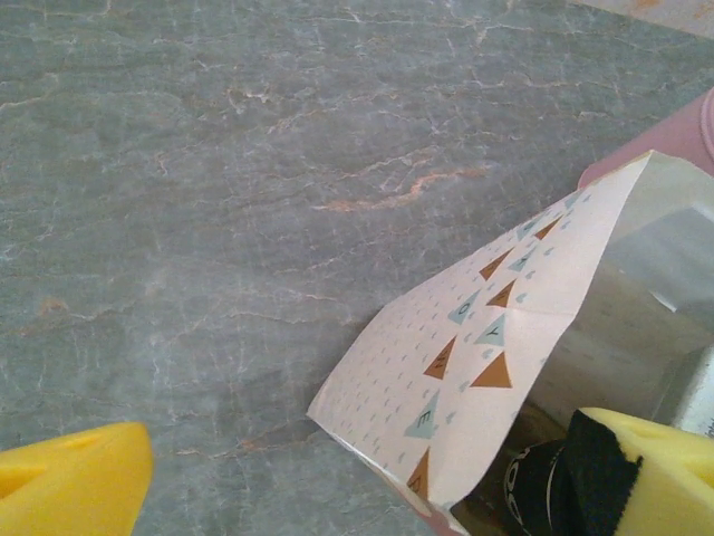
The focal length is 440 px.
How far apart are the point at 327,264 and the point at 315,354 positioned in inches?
3.02

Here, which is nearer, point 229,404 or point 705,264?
point 705,264

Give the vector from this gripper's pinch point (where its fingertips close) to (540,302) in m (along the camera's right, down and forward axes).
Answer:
(0.049, -0.026, 0.023)

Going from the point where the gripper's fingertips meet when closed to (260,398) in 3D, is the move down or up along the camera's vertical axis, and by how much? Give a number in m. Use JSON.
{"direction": "down", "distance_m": 0.065}

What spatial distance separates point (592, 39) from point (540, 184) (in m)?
0.21

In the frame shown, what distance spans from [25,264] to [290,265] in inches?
7.92

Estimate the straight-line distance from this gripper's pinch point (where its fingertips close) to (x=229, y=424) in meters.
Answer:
0.27

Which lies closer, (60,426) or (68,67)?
(60,426)

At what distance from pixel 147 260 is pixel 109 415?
119 millimetres

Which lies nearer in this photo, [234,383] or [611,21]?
[234,383]

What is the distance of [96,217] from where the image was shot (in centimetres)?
34.9

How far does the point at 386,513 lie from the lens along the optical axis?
0.34 meters

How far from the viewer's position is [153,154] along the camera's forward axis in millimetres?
371

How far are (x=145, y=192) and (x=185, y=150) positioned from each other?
50 mm

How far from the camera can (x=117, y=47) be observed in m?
0.39

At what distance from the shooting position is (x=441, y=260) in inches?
15.63

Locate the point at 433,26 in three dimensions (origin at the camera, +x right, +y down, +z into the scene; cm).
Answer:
(8.7, -25.7, 46.2)

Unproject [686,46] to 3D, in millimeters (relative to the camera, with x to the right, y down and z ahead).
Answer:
(407, -270, 529)

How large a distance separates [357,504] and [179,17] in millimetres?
453

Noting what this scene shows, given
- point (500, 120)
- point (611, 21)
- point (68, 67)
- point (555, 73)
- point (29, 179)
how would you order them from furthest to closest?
1. point (611, 21)
2. point (555, 73)
3. point (500, 120)
4. point (68, 67)
5. point (29, 179)

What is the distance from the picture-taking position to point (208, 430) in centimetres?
32.7

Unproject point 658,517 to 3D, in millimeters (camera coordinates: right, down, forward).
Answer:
(47, 38, 66)

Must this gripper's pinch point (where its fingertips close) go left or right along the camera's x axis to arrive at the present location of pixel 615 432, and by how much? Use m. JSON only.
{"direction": "right", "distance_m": 0.045}

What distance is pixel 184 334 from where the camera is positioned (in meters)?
0.34

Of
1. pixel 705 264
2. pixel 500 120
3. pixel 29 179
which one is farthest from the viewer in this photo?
pixel 500 120

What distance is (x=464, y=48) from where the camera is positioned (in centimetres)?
46.3

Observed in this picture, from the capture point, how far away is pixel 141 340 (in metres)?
0.33
